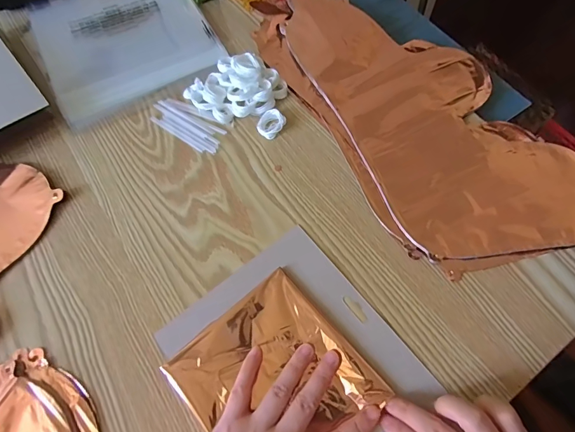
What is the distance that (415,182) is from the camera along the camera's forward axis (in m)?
0.392

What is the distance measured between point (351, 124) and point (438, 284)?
191 millimetres

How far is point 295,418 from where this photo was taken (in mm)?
299

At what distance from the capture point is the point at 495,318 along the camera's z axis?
1.127 feet

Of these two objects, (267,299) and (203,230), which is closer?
(267,299)

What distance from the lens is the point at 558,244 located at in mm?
366

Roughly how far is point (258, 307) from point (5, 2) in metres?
0.551

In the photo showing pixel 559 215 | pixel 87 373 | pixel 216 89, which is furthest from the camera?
pixel 216 89

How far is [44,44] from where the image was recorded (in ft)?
1.602

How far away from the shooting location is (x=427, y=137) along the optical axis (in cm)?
41.2

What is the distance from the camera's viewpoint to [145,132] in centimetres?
43.7

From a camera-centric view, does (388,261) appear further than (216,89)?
No

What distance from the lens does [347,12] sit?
19.03 inches

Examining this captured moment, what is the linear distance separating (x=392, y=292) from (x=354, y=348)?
6.1 cm

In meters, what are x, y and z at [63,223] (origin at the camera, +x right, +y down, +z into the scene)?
(-0.225, 0.007, 0.394)

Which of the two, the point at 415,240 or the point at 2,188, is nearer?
the point at 415,240

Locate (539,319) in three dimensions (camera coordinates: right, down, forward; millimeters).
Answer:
(223, 91, 341)

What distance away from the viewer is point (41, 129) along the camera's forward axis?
44.2 cm

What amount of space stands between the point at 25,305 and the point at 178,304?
14.0 centimetres

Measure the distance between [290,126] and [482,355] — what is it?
11.56 inches

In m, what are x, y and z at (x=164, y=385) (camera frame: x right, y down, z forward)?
(-0.101, 0.139, 0.328)

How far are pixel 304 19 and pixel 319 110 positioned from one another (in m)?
0.141

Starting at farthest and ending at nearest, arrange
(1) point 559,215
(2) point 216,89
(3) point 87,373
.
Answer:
(2) point 216,89 → (1) point 559,215 → (3) point 87,373
